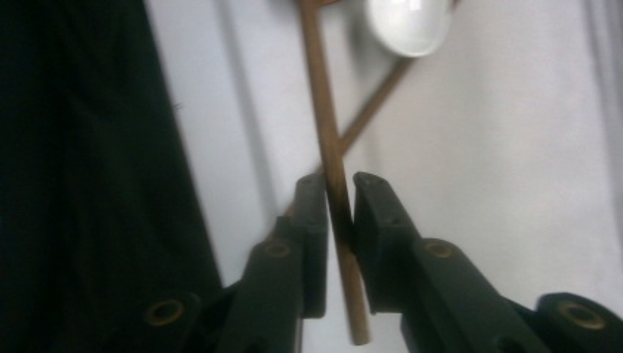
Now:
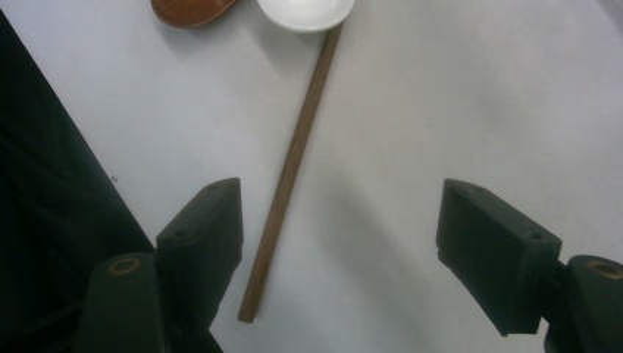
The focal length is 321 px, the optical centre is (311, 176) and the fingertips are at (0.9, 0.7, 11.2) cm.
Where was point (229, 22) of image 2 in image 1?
[328, 10]
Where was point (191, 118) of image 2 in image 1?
[267, 79]
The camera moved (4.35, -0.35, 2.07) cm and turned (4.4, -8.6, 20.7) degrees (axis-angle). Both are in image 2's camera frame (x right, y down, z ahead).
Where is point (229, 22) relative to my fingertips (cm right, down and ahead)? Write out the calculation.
Same point in image 1: (328, 10)
Lens distortion: small
Corrected for the turn = (328, 10) rotated by (-4.4, 8.6, -20.7) degrees = (320, 35)
Shift in x = 320 - 229 = 91 px
Pixels from centre = 320 - 311 = 9 px
Depth = (focal length * move right - pixels from centre * move ahead) / shift = (321 * 4.35 - 9 * 2.07) / 91 = (1396.35 - 18.63) / 91 = 1377.72 / 91 = 15.1 cm
Right of the camera = (x - centre x) * depth / focal length = (229 - 311) * 15.1 / 321 = -3.9 cm
Down from the camera = (y - centre y) * depth / focal length = (22 - 176) * 15.1 / 321 = -7.2 cm
From the fingertips = (right, down, depth) - fingertips = (-3.9, -7.2, 15.1) - (0.9, 0.7, 11.2) = (-4.8, -7.9, 3.9) cm
If I closed now, would that point be between the fingertips? no
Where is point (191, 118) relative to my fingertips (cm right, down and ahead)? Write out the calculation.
Same point in image 1: (267, 79)
Lens distortion: small
Corrected for the turn = (267, 79) rotated by (-4.4, 8.6, -20.7) degrees = (289, 119)
Shift in x = 289 - 191 = 98 px
Pixels from centre = 289 - 311 = -22 px
Depth = (focal length * move right - pixels from centre * move ahead) / shift = (321 * 4.35 - (-22) * 2.07) / 98 = (1396.35 - (-45.54)) / 98 = 1441.89 / 98 = 14.7 cm
Right of the camera = (x - centre x) * depth / focal length = (191 - 311) * 14.7 / 321 = -5.5 cm
Down from the camera = (y - centre y) * depth / focal length = (118 - 176) * 14.7 / 321 = -2.7 cm
From the fingertips = (right, down, depth) - fingertips = (-5.5, -2.7, 14.7) - (0.9, 0.7, 11.2) = (-6.4, -3.4, 3.5) cm
If I closed now, would that point be between the fingertips? no
